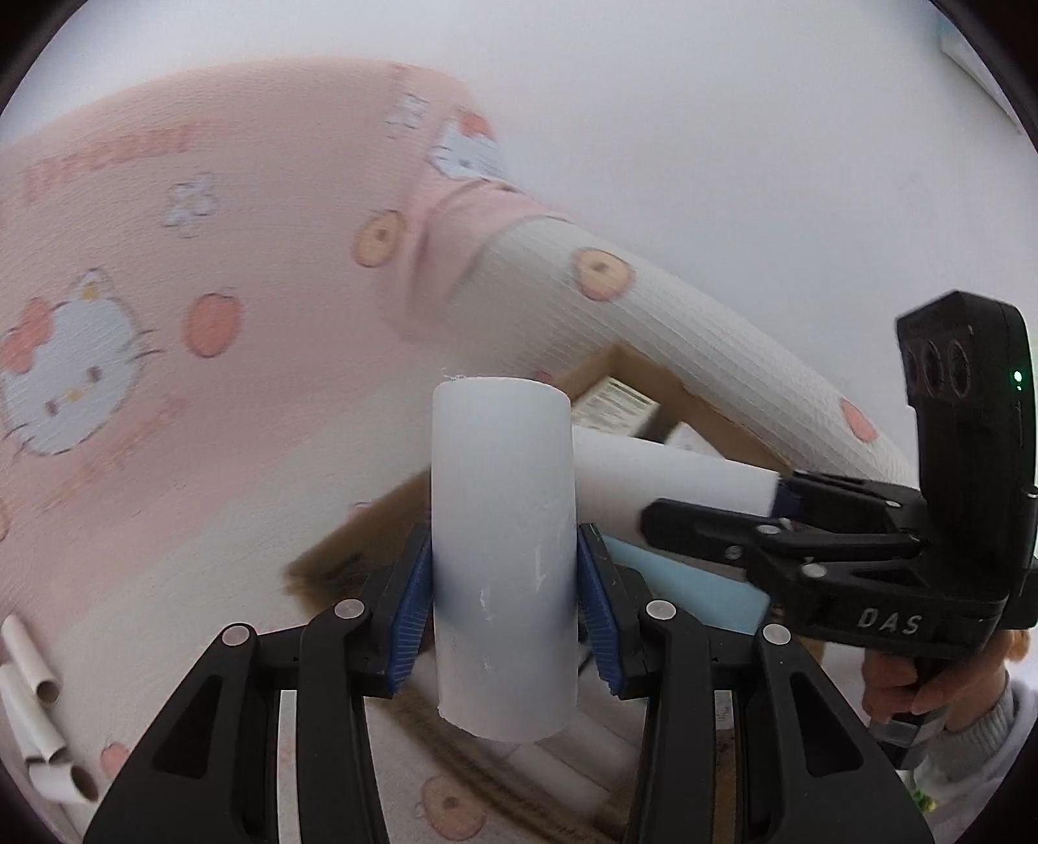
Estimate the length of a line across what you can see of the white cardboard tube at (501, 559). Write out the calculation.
Real span ≈ 3.9 cm
Edge pixels: (434, 560), (575, 559)
Apparent span = √((575 − 434)² + (560 − 559)²) = 141 px
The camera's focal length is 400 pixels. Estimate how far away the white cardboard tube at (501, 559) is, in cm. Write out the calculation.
Distance from the camera = focal length × real span / apparent span = 400 × 3.9 / 141 = 11.1 cm
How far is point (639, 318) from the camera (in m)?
0.334
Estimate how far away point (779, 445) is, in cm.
29.1
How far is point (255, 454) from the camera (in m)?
0.395
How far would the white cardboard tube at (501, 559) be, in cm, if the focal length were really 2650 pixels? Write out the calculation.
Distance from the camera = focal length × real span / apparent span = 2650 × 3.9 / 141 = 73.3 cm
